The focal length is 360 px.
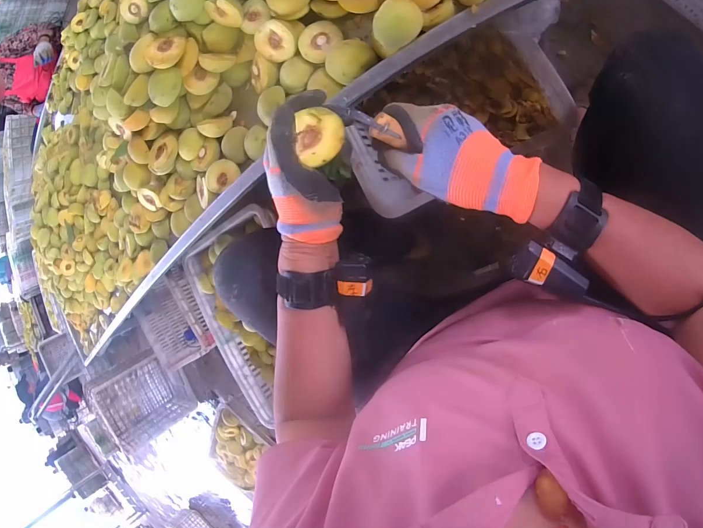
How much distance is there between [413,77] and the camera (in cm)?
61.7

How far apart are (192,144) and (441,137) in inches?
18.16

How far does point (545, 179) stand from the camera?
242 millimetres

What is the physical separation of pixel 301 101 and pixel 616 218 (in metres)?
0.30

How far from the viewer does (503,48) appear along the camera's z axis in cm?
51.3

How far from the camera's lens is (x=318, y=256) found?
0.34m

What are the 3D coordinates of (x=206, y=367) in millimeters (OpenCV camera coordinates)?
(-725, 500, 1607)

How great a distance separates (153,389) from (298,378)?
1906mm

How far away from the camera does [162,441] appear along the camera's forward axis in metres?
2.38

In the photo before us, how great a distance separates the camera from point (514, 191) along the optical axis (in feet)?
0.82

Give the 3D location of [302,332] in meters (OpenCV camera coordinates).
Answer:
(-0.050, 0.068, 0.353)

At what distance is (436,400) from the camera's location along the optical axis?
21.9cm

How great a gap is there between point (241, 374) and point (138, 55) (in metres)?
0.82

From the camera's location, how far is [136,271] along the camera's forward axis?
2.404 feet

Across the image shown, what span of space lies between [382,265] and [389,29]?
24.39 inches

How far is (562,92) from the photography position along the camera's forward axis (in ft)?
1.29

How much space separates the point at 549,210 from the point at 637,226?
79 mm

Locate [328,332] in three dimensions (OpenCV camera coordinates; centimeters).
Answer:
(-2.5, 6.9, 36.1)
